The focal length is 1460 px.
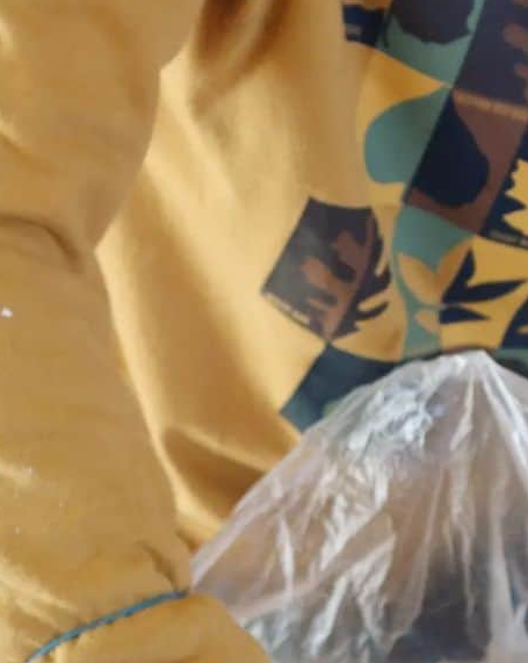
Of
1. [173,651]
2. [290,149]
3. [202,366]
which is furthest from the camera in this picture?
[202,366]

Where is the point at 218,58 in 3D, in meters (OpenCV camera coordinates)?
(-0.01, -0.09, 0.46)

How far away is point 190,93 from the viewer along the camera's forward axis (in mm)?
474

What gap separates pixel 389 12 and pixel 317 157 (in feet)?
0.18

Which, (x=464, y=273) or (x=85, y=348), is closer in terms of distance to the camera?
(x=85, y=348)

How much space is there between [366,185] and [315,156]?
0.12 feet

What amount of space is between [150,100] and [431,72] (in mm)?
137

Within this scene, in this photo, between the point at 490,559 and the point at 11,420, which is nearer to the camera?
the point at 11,420

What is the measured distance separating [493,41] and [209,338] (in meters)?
0.16

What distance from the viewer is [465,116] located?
495mm

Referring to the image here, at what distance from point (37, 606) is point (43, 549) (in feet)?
0.04

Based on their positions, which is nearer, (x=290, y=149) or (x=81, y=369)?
(x=81, y=369)

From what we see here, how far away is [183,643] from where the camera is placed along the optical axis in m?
0.33

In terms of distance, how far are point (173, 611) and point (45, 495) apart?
0.04 metres

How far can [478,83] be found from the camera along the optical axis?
487mm

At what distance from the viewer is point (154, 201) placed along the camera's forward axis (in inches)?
20.9

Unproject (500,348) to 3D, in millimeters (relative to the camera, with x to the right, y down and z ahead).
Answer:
(95, 7, 584)

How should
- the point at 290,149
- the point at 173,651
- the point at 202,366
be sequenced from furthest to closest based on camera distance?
the point at 202,366
the point at 290,149
the point at 173,651

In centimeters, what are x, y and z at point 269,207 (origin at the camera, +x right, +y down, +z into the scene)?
(0, -4, 49)

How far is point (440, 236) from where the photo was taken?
0.53 meters

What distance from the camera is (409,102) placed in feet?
1.61

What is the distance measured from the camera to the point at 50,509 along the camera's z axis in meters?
0.33

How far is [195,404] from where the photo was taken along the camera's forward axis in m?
0.57
